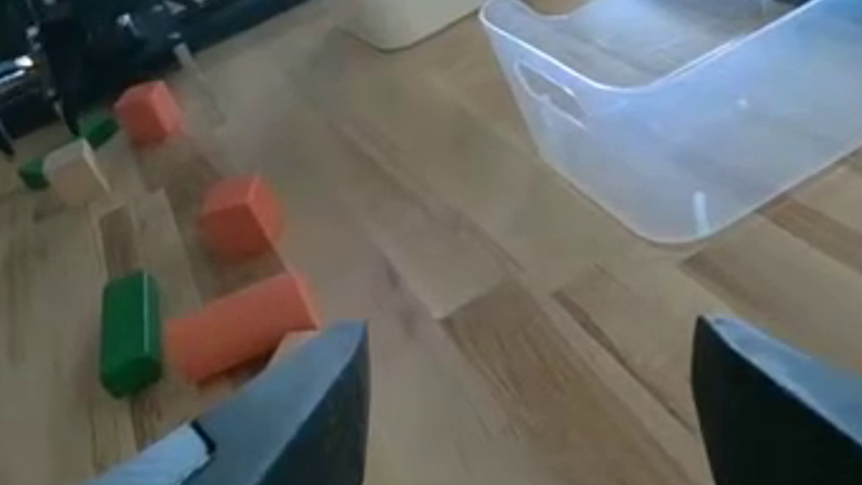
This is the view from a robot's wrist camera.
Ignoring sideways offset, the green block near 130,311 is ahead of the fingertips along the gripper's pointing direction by 9.9 in.
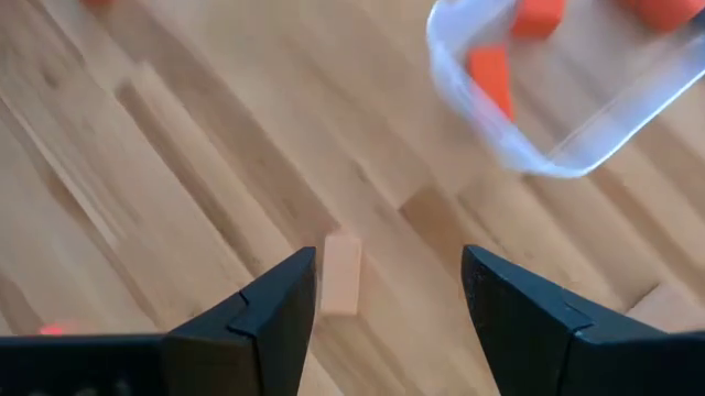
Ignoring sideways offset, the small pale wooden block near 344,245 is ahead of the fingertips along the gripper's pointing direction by 6.8 in.
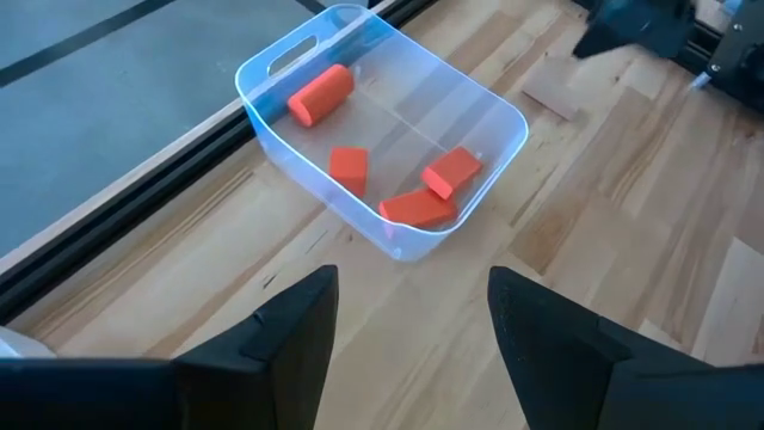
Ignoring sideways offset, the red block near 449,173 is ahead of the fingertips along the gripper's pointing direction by 8.7 in.
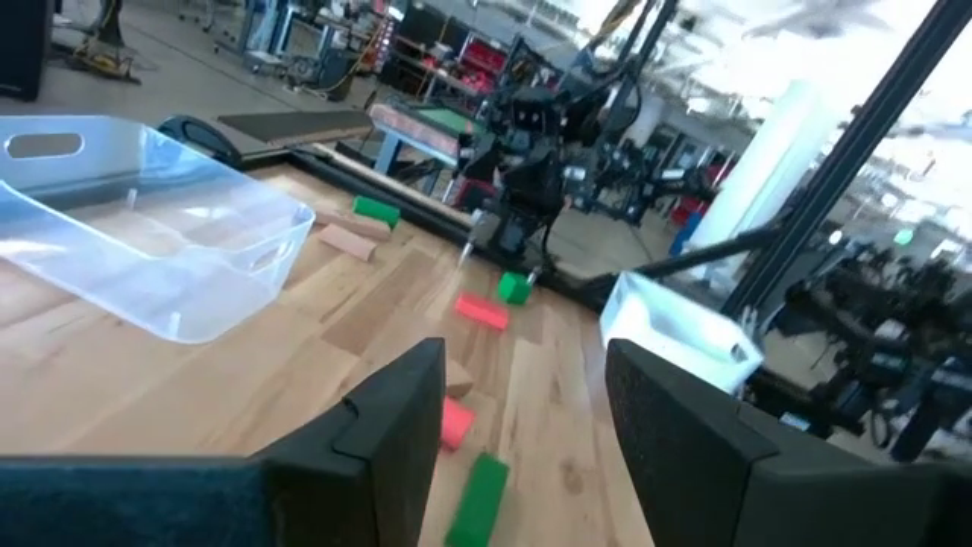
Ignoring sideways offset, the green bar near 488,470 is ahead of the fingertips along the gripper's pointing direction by 6.8 in.
